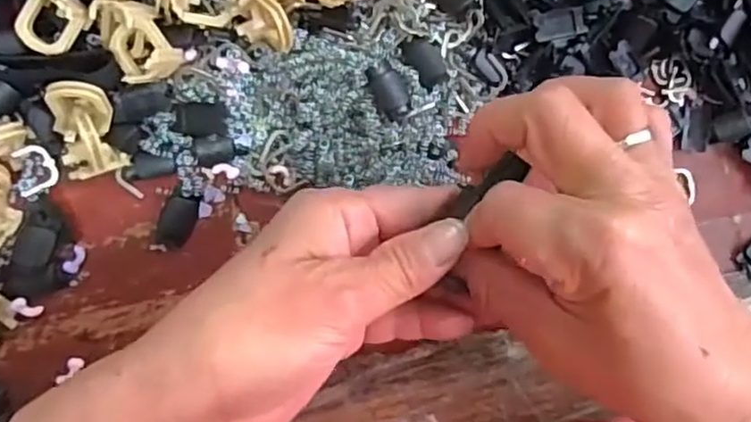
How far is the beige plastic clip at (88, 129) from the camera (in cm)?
25.9
